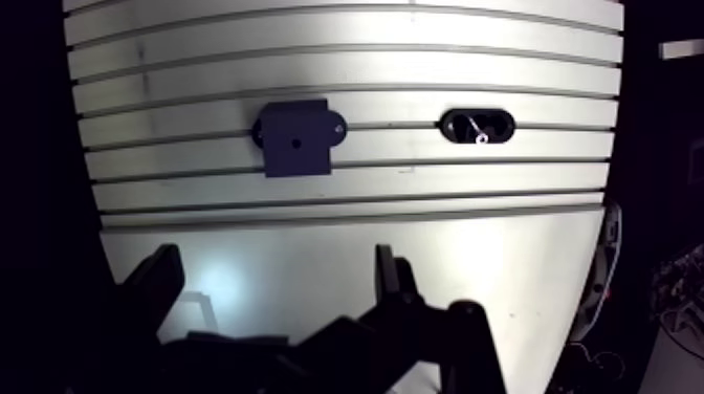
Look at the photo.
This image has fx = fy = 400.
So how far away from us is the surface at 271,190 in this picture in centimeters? 52.8
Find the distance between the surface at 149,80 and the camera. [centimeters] 45.5
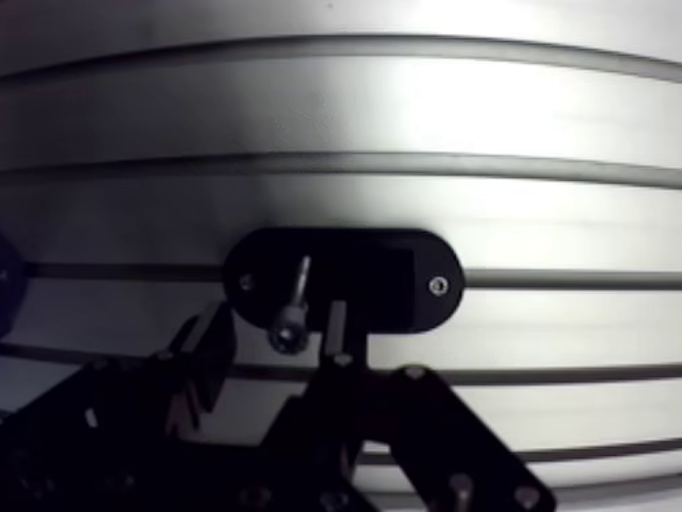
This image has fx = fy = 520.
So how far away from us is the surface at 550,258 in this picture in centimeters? 21.8
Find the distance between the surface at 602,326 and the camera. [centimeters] 22.5
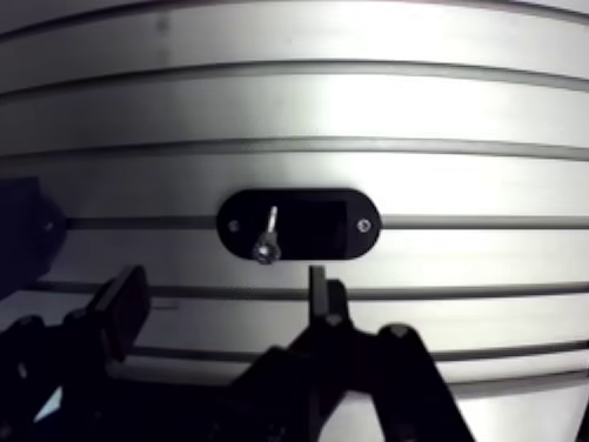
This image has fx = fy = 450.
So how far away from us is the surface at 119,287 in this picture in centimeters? 15.1
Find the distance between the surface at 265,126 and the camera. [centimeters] 28.1
